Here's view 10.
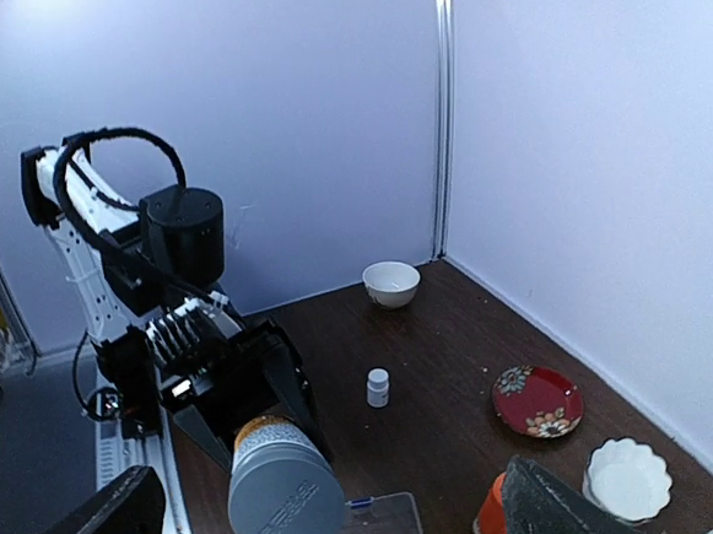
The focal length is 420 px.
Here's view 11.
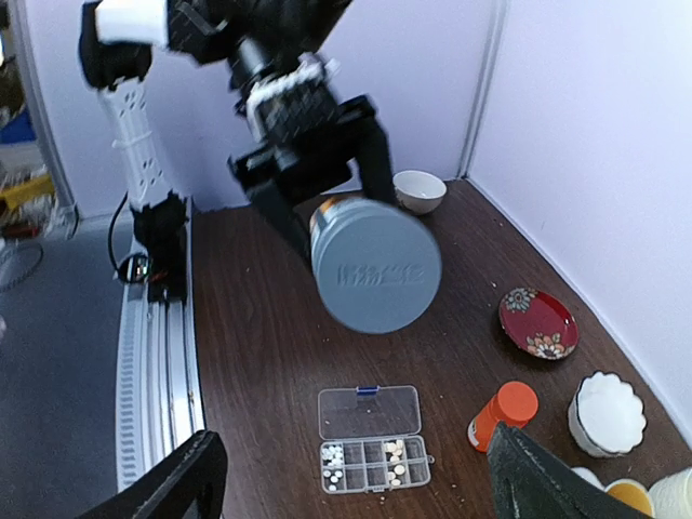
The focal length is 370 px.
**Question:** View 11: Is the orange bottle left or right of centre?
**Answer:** Right

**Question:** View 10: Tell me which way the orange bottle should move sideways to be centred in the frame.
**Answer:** Left

